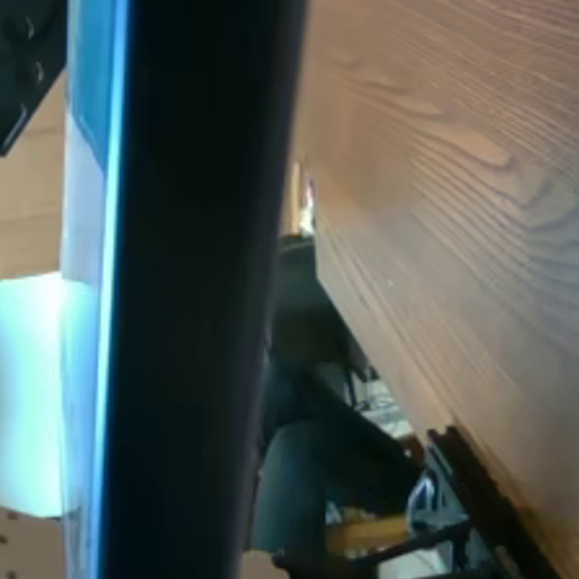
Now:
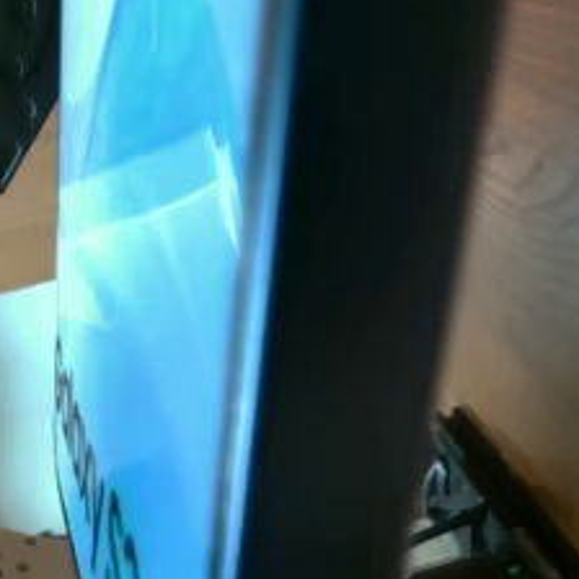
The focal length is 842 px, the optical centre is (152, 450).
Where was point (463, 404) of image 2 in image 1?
[457, 422]
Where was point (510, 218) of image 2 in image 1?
[516, 238]
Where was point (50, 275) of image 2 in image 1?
[54, 265]
